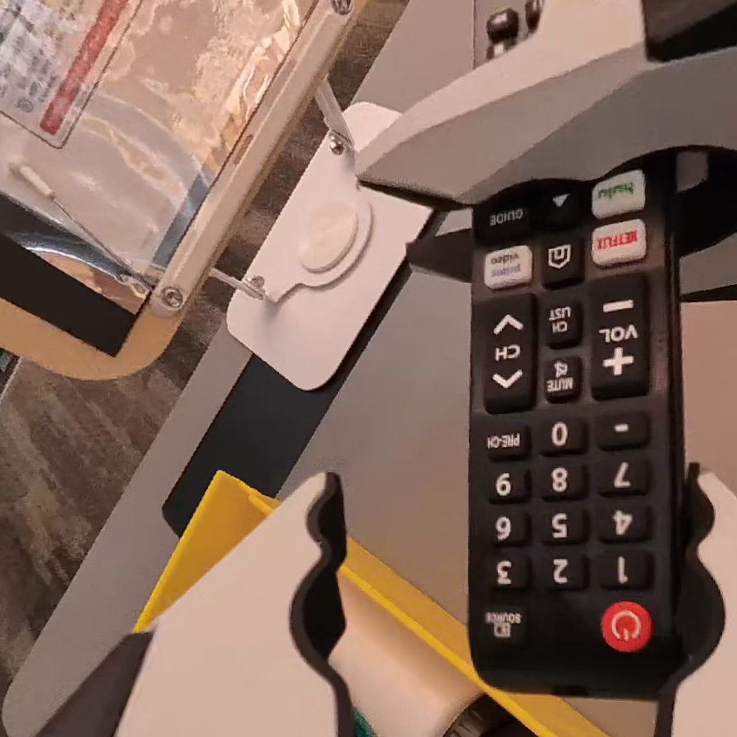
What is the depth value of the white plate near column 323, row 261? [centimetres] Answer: about 59.1 centimetres
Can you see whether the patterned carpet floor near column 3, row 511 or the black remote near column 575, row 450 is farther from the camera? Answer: the patterned carpet floor
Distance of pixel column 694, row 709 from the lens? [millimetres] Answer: about 65 millimetres
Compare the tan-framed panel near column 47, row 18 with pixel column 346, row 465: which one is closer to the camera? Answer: the tan-framed panel near column 47, row 18
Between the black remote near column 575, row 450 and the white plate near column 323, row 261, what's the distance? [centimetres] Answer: about 48.1 centimetres
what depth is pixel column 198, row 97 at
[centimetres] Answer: about 44.7 centimetres
